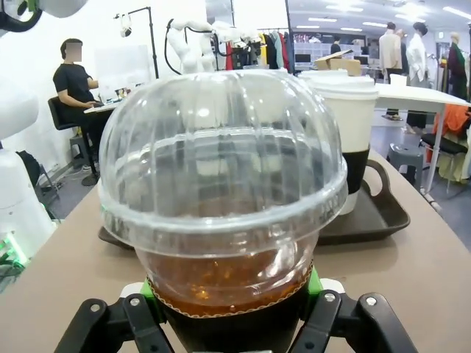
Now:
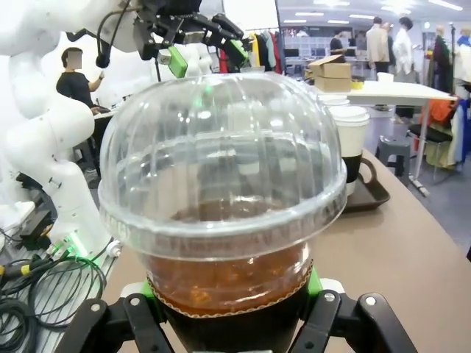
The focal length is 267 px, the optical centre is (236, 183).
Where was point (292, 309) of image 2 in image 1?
on the gripper
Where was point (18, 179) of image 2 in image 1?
hidden
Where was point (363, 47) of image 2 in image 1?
[375, 56]
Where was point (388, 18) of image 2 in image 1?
[402, 26]
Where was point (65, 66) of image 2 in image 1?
[64, 58]
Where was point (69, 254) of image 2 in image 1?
[8, 257]
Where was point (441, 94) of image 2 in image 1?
[457, 100]
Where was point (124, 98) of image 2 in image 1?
[116, 91]
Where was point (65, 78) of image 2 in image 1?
[63, 69]
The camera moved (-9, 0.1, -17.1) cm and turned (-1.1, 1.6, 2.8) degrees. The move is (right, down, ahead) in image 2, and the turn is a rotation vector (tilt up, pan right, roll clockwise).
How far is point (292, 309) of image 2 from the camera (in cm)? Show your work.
In image 1: it moves with the camera, so can't triangulate
Depth ≈ 9.9 cm
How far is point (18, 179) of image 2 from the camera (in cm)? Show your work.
In image 1: hidden, so can't triangulate
Depth ≈ 202.9 cm
